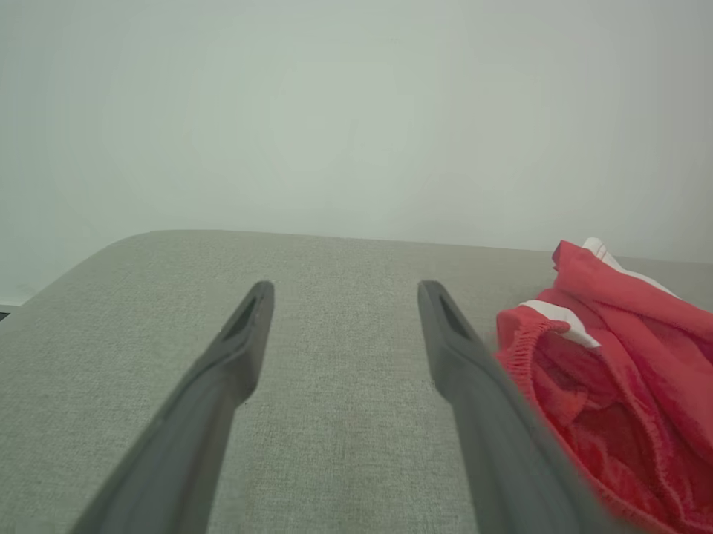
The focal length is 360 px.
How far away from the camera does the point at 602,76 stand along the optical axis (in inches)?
22.92

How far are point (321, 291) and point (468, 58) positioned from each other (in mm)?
454

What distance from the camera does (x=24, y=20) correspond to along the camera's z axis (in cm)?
51.7

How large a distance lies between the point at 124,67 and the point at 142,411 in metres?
0.570

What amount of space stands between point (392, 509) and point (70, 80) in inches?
29.18

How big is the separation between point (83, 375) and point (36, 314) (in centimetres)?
11.8

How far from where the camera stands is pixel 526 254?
0.495m

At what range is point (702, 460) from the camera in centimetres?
19.9

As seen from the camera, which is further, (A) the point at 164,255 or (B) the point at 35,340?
(A) the point at 164,255

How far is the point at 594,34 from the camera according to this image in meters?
0.558

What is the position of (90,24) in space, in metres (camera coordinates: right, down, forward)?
(-0.403, -0.371, 0.525)

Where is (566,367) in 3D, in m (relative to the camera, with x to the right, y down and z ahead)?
(0.137, 0.066, 0.236)

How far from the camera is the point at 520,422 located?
6.7 centimetres

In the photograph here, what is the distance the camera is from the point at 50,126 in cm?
58.1

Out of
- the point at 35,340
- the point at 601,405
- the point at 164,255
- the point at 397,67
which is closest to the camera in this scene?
the point at 601,405

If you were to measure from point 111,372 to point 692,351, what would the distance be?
402 mm

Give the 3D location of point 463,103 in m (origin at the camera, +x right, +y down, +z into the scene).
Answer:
(0.170, -0.262, 0.593)

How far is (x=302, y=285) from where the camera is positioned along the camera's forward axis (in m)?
0.367

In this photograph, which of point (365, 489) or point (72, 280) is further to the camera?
point (72, 280)

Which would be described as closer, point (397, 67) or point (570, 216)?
point (397, 67)

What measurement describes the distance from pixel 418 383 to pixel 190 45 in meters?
0.590

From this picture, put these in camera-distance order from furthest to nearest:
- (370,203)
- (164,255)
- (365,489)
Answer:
1. (370,203)
2. (164,255)
3. (365,489)

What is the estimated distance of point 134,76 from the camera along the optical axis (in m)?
0.558
